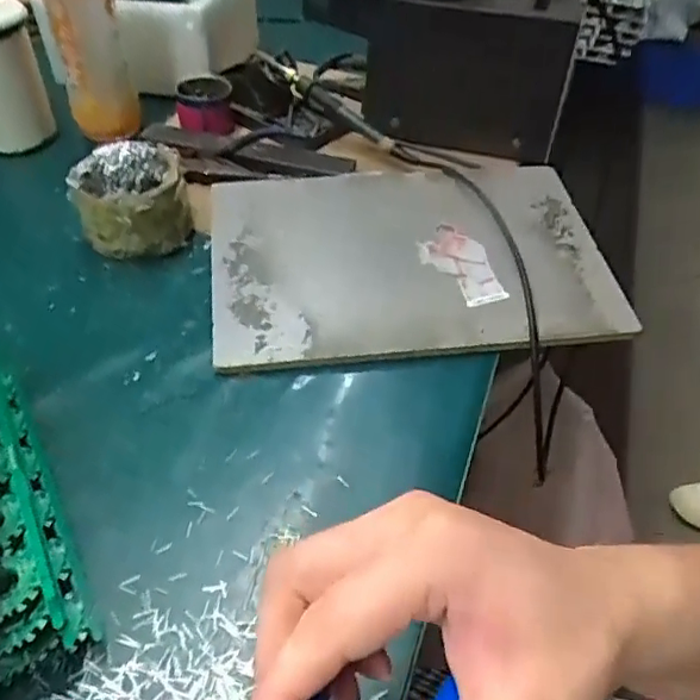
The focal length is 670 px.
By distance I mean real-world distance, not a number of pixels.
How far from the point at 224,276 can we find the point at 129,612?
24.6cm

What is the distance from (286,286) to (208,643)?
250 millimetres

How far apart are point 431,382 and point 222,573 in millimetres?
188

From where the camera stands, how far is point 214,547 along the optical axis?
0.35 metres

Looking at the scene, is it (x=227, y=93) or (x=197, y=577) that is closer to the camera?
(x=197, y=577)

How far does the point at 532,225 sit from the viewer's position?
561 millimetres

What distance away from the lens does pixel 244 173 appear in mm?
608

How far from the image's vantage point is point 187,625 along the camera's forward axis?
12.59 inches

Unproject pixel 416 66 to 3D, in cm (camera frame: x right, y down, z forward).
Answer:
(7.1, -30.7, 72.3)

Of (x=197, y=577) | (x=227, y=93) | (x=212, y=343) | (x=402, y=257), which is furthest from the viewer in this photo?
(x=227, y=93)

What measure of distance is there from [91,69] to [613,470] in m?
0.69

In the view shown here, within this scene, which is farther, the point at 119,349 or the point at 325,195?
the point at 325,195

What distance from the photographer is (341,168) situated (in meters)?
0.61

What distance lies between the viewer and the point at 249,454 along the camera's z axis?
39.6 centimetres

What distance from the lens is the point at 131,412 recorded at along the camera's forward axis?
1.379ft

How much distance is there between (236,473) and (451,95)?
57.6 cm

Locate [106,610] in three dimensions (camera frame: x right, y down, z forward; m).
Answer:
(-0.118, 0.126, 0.324)

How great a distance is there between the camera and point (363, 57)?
0.68 m

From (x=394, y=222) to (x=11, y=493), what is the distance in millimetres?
344

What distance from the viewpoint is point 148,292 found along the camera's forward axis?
510 millimetres

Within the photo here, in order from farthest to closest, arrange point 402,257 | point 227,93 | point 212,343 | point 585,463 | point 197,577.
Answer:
point 585,463 > point 227,93 > point 402,257 > point 212,343 > point 197,577

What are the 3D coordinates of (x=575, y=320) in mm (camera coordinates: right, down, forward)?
(160, -21, 475)

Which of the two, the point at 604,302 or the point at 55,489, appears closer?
the point at 55,489
